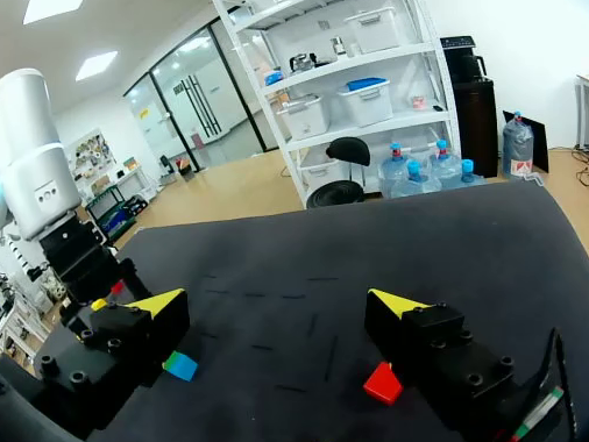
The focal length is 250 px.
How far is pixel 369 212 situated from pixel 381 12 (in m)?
1.148

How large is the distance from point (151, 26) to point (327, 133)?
10.279 feet

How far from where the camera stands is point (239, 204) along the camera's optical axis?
2531 mm

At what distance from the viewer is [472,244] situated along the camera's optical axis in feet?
0.912

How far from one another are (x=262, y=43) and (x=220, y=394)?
2.070 metres

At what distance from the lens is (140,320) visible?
0.066 meters

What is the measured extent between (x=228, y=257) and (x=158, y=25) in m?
3.759

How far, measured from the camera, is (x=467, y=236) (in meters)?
0.292

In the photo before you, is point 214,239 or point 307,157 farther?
point 307,157

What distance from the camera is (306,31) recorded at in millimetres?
1425

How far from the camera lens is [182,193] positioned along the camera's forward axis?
3.597 metres

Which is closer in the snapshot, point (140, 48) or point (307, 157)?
point (307, 157)

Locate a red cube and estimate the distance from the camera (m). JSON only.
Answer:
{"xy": [383, 383], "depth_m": 0.171}

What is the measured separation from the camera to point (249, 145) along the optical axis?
3.702 metres

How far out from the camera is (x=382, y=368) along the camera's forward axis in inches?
7.20

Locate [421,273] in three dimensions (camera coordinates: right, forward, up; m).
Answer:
(0.165, 0.283, -0.070)

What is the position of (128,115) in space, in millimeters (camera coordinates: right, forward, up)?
(-3266, 3717, 2043)

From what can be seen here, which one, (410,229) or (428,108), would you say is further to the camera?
(428,108)
